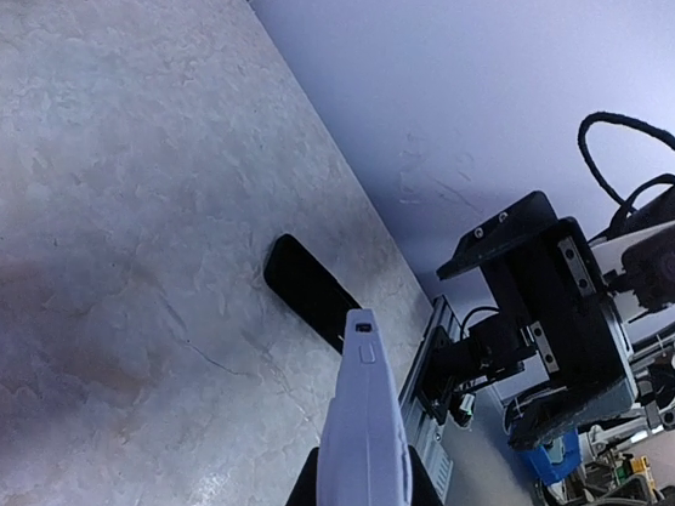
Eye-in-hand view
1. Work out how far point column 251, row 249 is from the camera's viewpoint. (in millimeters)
Roughly 398 millimeters.
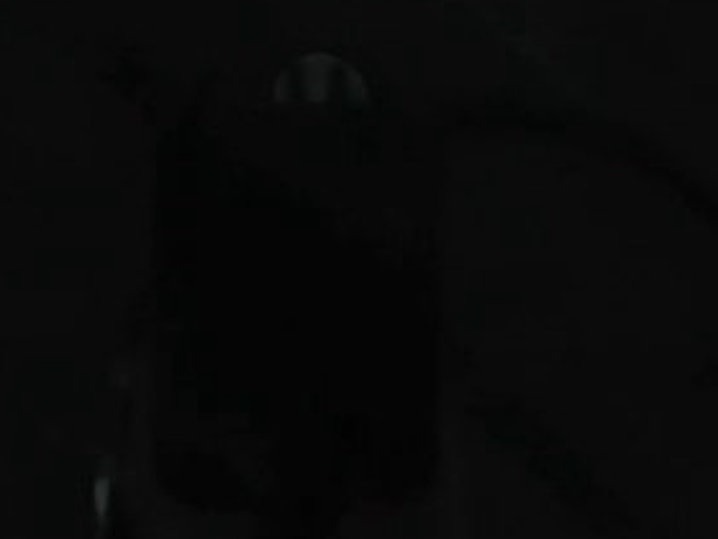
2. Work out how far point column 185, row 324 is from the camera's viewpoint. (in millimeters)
Roughly 81 millimeters.
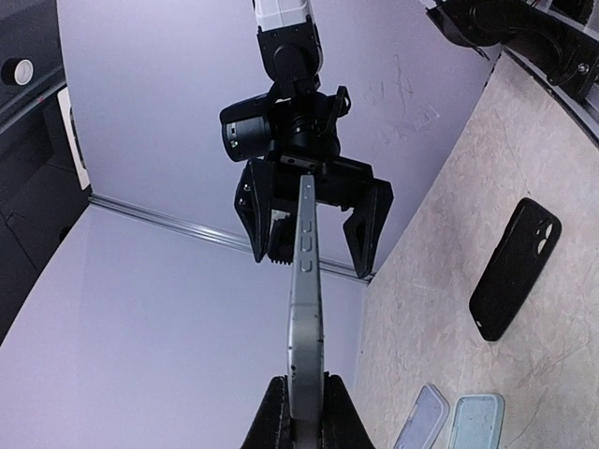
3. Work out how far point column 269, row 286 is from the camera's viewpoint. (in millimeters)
Roughly 906 millimeters.
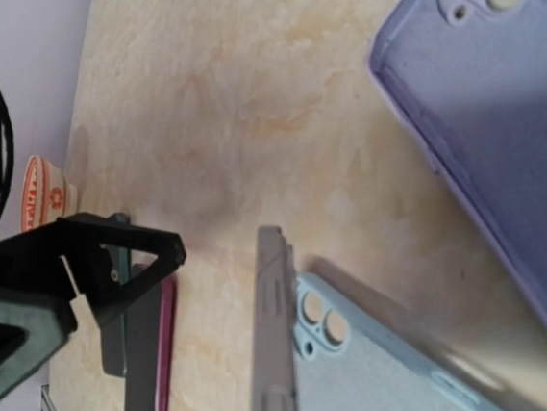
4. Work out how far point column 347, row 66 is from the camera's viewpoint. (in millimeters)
Roughly 224 millimeters.
